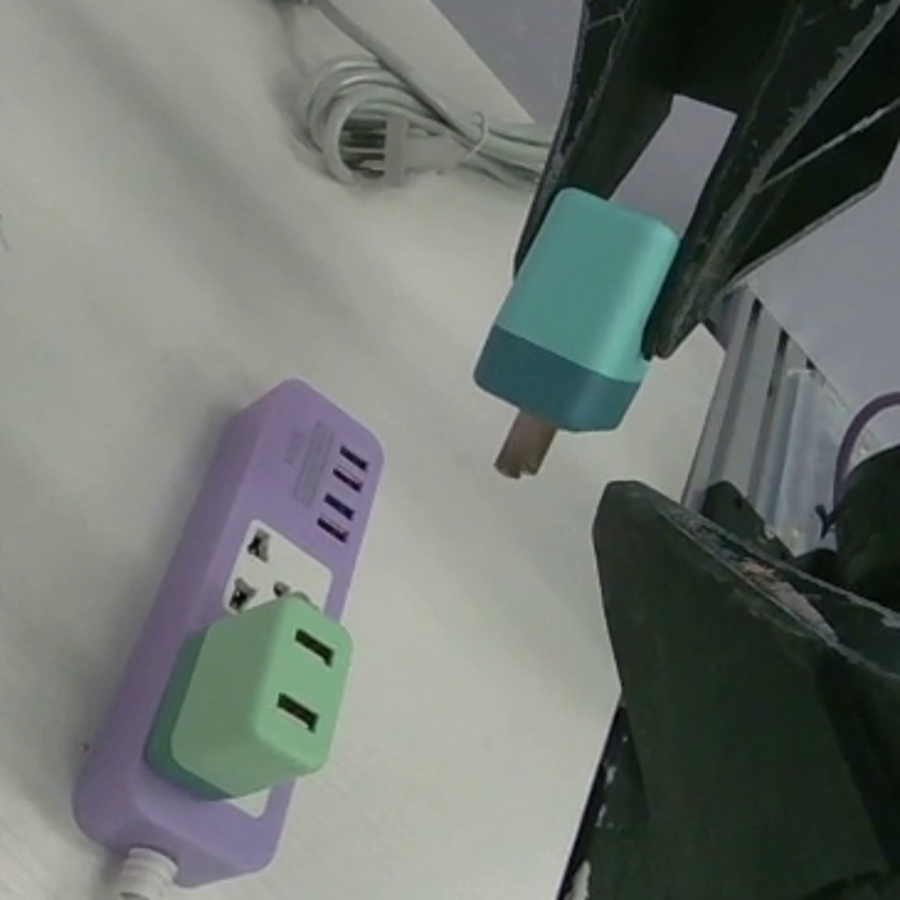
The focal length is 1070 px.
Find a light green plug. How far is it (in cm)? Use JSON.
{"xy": [247, 713], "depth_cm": 24.8}
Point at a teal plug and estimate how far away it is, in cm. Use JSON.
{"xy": [560, 361], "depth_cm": 21.2}
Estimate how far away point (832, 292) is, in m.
0.716
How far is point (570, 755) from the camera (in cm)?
41.8
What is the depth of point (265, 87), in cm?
49.1
